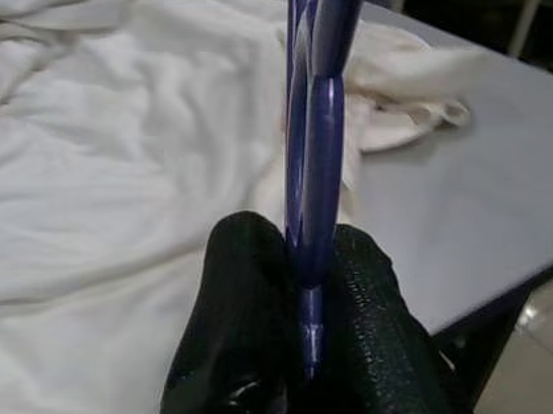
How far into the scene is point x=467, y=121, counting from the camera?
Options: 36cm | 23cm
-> 36cm
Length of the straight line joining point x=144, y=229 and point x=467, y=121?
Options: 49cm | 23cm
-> 23cm
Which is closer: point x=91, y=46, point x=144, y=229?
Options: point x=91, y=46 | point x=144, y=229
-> point x=144, y=229
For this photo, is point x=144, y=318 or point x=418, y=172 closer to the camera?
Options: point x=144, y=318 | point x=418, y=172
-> point x=144, y=318
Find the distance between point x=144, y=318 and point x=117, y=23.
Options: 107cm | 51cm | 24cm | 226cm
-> 24cm
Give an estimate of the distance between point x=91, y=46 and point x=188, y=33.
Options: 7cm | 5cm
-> 7cm
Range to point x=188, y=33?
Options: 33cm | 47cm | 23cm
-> 33cm
